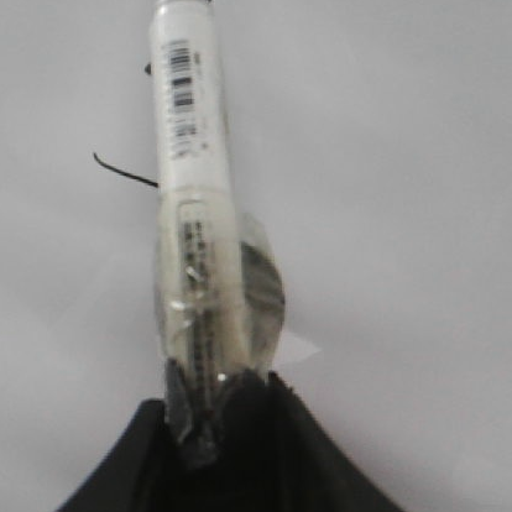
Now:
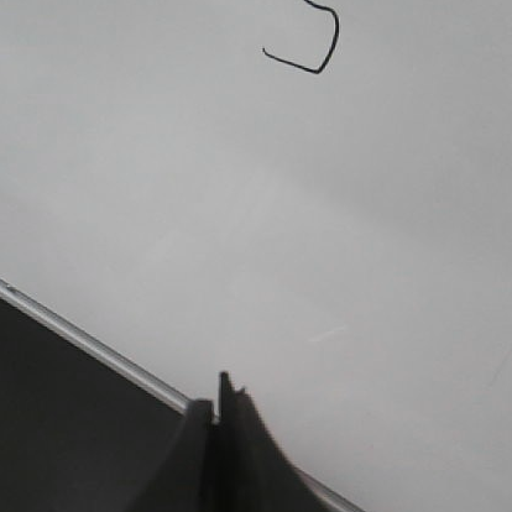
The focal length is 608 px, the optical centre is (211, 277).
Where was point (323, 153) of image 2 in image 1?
hidden
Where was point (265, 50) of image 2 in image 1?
[96, 156]
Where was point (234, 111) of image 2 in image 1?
[70, 248]
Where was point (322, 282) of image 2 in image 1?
hidden
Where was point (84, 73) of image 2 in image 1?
out of view
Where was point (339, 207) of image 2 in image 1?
hidden
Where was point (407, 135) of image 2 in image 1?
[351, 297]
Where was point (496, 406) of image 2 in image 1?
out of view
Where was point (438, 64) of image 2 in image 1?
[394, 188]
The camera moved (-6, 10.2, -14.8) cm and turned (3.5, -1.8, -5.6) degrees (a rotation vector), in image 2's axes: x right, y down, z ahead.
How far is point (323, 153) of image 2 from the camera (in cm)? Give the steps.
Same point in image 1: hidden, so can't triangulate
Depth by eye ≈ 36.5 cm
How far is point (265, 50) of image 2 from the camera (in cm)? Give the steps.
Same point in image 1: (96, 156)
Lens distortion: small
Without the rotation = (96, 156) rotated by (-3.5, 1.8, 5.6) degrees = (127, 185)
Parallax in x = 127 - 265 = -138 px
Pixels from centre = 127 - 211 = -84 px
Depth = (focal length × move right - pixels from centre × move ahead) / parallax = (608 × (-6) - (-84) × (-14.8)) / (-138) = (-3648 - 1243.2) / (-138) = -4891.2 / (-138) = 35.4 cm
